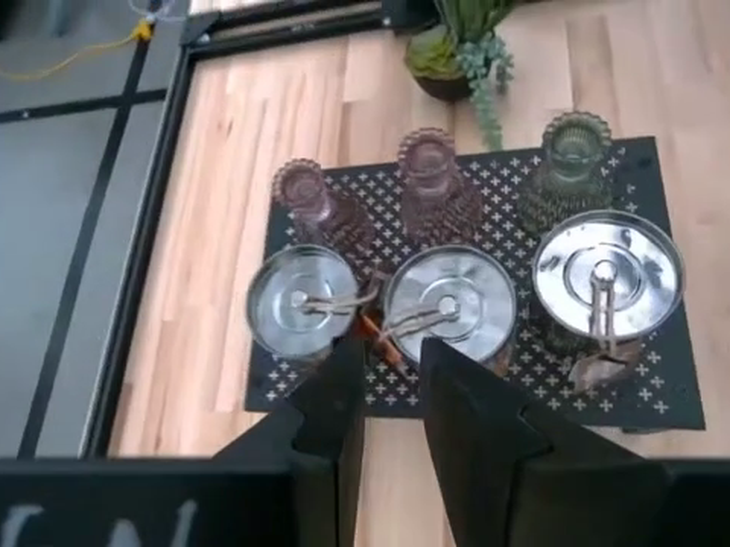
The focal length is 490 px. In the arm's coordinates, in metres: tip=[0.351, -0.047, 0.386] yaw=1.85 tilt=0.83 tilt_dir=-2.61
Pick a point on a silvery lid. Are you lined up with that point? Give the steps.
Silvery lid: at (607, 248)
Where the gripper would land if it went straight down: (475, 478)
Error right in the picture ≈ 0.093 m
Error up in the picture ≈ 0.104 m
Picture right, in the arm's axes = (cos(yaw), sin(yaw)) = (cos(1.85), sin(1.85)) = (-0.276, 0.961)
Picture up, in the arm's axes = (-sin(yaw), cos(yaw)) = (-0.961, -0.276)
Move = error right × picture right + error up × picture up = 0.093 × (-0.276, 0.961) + 0.104 × (-0.961, -0.276) = (-0.126, 0.061) m
Target = tip + move = (0.351, -0.047) + (-0.126, 0.061) = (0.225, 0.014) m
Length of the move = √((-0.126)² + 0.061²) = 0.140 m
Lined up (within 0.02 m)? 0.140 ≥ 0.02, so no
